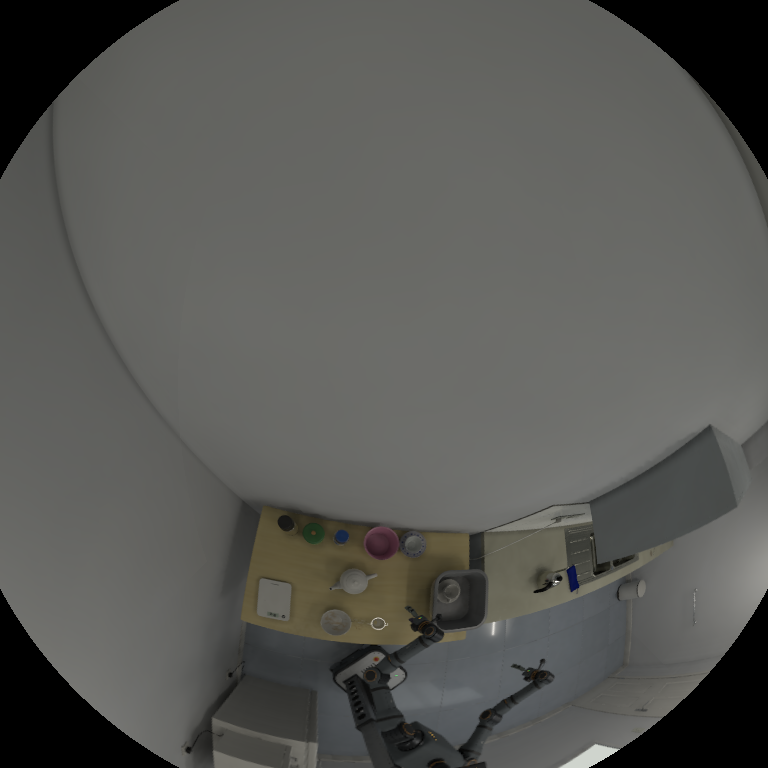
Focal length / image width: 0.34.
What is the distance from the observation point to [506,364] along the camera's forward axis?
32.5 cm

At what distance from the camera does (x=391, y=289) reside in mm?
261

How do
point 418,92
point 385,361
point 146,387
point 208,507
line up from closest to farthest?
point 418,92 → point 385,361 → point 146,387 → point 208,507

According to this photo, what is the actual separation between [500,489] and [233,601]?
1.786 meters

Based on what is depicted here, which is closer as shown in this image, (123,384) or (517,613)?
(123,384)

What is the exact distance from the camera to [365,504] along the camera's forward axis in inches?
37.16

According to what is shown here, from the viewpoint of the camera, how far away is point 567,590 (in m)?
1.116

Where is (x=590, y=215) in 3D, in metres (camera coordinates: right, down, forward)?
(0.198, -0.162, 0.159)

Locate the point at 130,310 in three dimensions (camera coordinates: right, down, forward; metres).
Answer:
(-0.436, -0.126, 0.288)

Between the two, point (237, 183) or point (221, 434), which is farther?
point (221, 434)

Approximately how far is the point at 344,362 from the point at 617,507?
1.308 meters

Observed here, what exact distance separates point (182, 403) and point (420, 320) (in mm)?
579

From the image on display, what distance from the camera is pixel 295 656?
3.810 feet

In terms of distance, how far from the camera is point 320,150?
0.503 feet

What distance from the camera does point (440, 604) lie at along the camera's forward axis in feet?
3.489

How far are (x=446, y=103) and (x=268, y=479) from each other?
3.406ft

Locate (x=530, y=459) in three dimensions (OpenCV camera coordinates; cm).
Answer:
(35.2, 18.2, 54.6)

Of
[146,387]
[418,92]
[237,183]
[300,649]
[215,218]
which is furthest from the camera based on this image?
[300,649]

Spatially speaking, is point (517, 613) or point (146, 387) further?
point (517, 613)

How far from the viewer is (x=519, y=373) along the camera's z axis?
335 mm

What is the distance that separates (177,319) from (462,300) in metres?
0.400

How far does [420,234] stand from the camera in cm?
21.1

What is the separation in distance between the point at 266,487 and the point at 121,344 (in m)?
0.792
